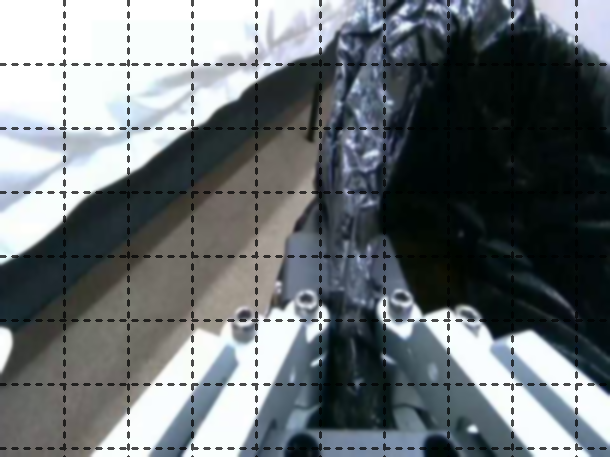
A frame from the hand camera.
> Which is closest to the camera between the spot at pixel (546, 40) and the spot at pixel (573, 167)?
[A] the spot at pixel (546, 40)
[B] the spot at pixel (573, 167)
A
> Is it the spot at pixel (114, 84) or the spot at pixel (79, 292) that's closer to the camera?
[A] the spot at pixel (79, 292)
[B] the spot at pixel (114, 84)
B
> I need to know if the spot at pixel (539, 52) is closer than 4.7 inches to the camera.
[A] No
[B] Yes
A
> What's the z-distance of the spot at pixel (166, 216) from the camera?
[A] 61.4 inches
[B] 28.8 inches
B
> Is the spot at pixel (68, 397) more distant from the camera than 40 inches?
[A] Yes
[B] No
B
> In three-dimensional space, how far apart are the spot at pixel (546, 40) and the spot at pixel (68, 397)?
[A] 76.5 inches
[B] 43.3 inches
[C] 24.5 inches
C
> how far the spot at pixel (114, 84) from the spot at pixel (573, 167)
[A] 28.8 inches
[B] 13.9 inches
B
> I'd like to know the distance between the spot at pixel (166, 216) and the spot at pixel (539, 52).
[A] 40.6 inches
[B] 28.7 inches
B
